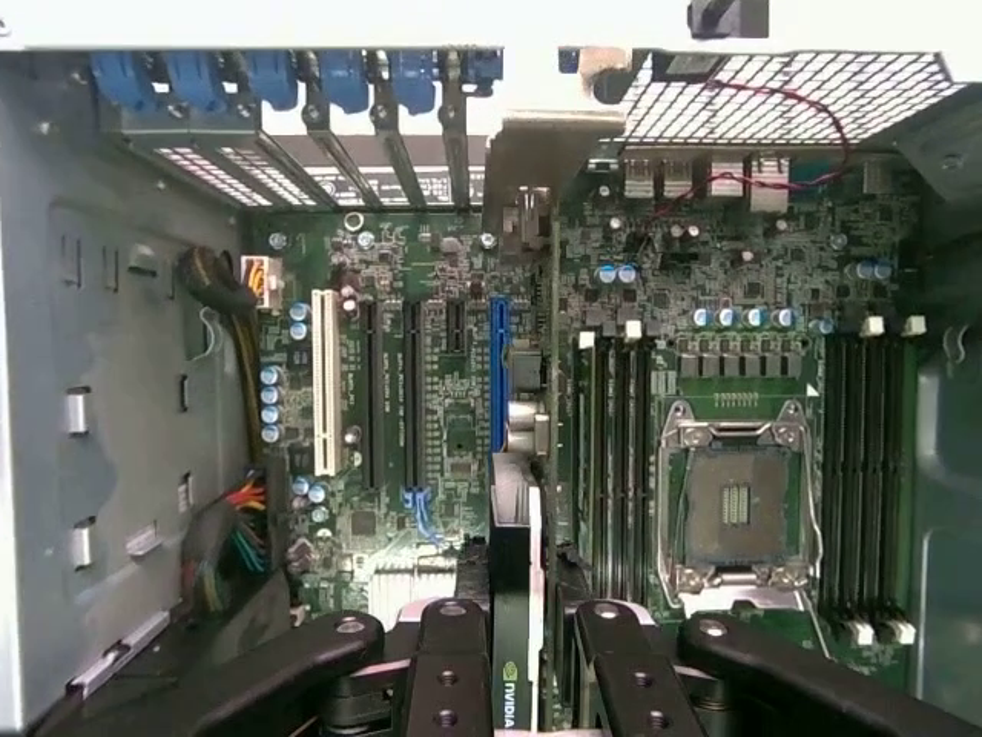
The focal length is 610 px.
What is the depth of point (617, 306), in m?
0.292
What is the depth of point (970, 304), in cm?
26.5
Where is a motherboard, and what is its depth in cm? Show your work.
Location: (708, 349)
Edges: (263, 419), (909, 429)
Size in pixels = √((909 - 263)² + (429 - 419)²) = 646 px
Actual size ≈ 31.5 cm
Distance = focal length × actual size / size in pixels = 610 × 31.5 / 646 = 29.7 cm
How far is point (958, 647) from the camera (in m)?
0.274
